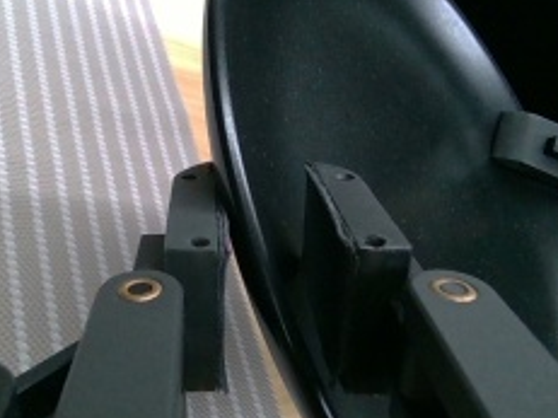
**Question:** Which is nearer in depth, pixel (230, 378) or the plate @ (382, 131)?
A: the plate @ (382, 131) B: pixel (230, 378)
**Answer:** A

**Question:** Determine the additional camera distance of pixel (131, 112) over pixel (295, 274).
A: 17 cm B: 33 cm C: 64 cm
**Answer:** A

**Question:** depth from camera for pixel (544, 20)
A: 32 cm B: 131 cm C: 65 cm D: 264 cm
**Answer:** B

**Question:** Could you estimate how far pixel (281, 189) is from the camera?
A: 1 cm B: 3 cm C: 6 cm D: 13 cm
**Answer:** D

